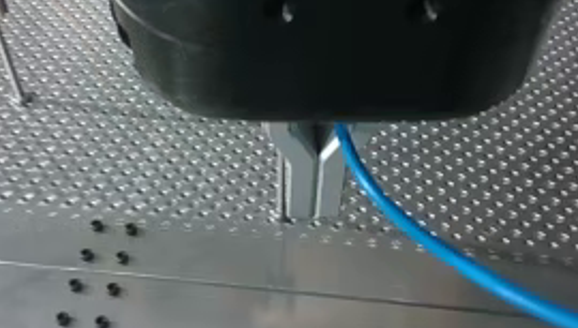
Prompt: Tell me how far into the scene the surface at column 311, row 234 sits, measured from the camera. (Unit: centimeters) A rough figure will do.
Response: Approx. 56 cm

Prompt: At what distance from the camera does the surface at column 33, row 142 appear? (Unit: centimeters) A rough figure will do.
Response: Approx. 63 cm

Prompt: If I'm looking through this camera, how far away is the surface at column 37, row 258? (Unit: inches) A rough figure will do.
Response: Approx. 21 in

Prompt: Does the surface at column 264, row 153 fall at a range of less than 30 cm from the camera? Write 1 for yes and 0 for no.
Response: 0

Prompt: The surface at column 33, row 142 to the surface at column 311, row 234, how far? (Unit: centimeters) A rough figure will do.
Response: Approx. 29 cm

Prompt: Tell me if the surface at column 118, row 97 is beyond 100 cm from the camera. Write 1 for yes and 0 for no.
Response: 0

